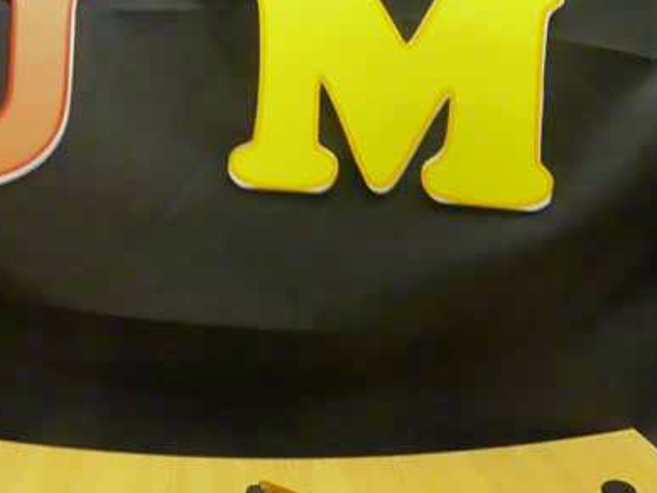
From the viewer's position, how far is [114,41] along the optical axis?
0.434 meters

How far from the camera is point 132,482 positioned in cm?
49.2

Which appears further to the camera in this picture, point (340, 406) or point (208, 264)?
point (340, 406)

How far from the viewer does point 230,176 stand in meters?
0.482

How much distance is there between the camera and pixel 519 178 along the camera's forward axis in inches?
21.60

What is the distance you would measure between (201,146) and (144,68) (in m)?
0.097

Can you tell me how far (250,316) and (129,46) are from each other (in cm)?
31.4

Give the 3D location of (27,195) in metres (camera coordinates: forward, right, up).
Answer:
(0.439, -0.274, 0.055)

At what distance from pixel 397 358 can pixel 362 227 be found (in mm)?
179

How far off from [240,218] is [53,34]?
0.872 ft

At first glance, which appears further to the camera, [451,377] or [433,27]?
[451,377]

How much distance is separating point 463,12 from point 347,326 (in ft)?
1.211

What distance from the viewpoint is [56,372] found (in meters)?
0.502

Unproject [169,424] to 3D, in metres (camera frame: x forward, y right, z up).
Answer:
(0.560, -0.162, -0.228)

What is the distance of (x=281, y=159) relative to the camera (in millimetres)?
487

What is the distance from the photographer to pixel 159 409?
54.9 cm

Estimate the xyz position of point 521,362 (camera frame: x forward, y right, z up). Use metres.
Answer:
(0.660, 0.264, -0.160)

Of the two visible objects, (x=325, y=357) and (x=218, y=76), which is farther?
(x=325, y=357)

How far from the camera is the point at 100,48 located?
0.432 m

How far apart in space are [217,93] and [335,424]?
435 mm

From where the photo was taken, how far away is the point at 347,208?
0.516m
